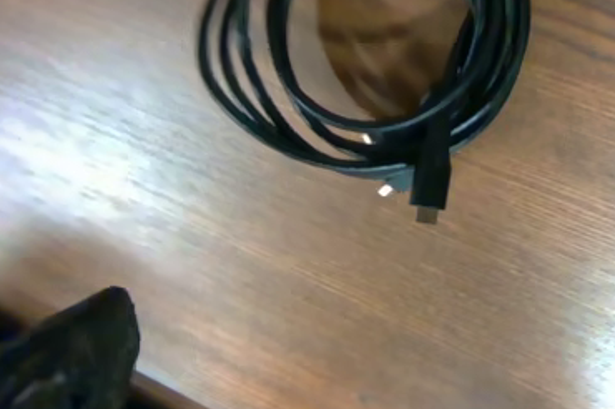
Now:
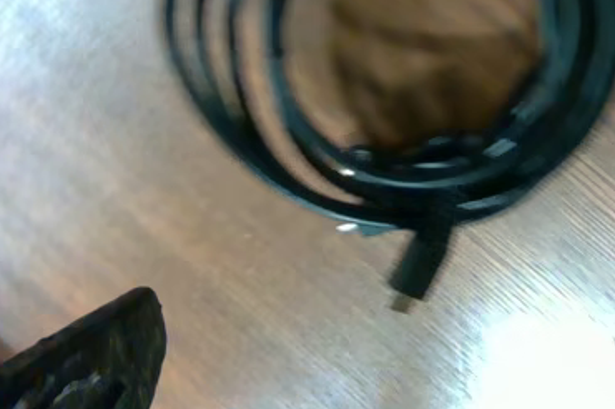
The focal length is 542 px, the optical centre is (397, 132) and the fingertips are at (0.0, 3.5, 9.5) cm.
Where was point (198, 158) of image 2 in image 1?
[267, 183]
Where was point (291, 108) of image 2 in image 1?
[300, 101]
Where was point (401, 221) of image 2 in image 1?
[408, 159]
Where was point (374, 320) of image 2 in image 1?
[440, 268]
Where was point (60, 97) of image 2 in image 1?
[163, 175]
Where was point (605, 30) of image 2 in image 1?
out of view
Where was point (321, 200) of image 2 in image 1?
[346, 162]
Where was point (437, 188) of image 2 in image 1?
[426, 119]
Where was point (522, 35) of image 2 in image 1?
out of view
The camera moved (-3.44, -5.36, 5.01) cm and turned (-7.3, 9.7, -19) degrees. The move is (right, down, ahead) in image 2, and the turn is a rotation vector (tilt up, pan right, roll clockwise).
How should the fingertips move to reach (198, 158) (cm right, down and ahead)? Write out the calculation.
In image 1: (267, 183)
Lens distortion: small
Corrected for the turn = (267, 183) rotated by (7.3, -9.7, 19) degrees = (168, 52)
Disparity in y = 52 − 158 = -106 px
Pixels from centre = 52 − 132 = -80 px
Depth = (focal length × move down − pixels from centre × move ahead) / disparity = (542 × (-5.36) − (-80) × 5.01) / (-106) = (-2905.12 − (-400.8)) / (-106) = -2504.32 / (-106) = 23.6 cm
Right of the camera = (x − centre x) × depth / focal length = (198 − 397) × 23.6 / 542 = -8.7 cm
Down from the camera = (y − centre y) × depth / focal length = (158 − 132) × 23.6 / 542 = 1.1 cm
From the fingertips = (right, down, depth) − fingertips = (-8.7, 1.1, 23.6) − (0.0, 3.5, 9.5) = (-8.7, -2.4, 14.1) cm
Between the fingers? no
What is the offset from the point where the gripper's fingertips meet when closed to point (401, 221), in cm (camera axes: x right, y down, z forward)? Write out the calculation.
In image 1: (408, 159)
Lens distortion: small
Corrected for the turn = (408, 159) rotated by (7.3, -9.7, 19) degrees = (319, 78)
Disparity in y = 78 − 221 = -143 px
Pixels from centre = 78 − 132 = -54 px
Depth = (focal length × move down − pixels from centre × move ahead) / disparity = (542 × (-5.36) − (-54) × 5.01) / (-143) = (-2905.12 − (-270.54)) / (-143) = -2634.58 / (-143) = 18.4 cm
Right of the camera = (x − centre x) × depth / focal length = (401 − 397) × 18.4 / 542 = 0.1 cm
Down from the camera = (y − centre y) × depth / focal length = (221 − 132) × 18.4 / 542 = 3.0 cm
From the fingertips = (right, down, depth) − fingertips = (0.1, 3.0, 18.4) − (0.0, 3.5, 9.5) = (0.1, -0.5, 8.9) cm
Between the fingers? no
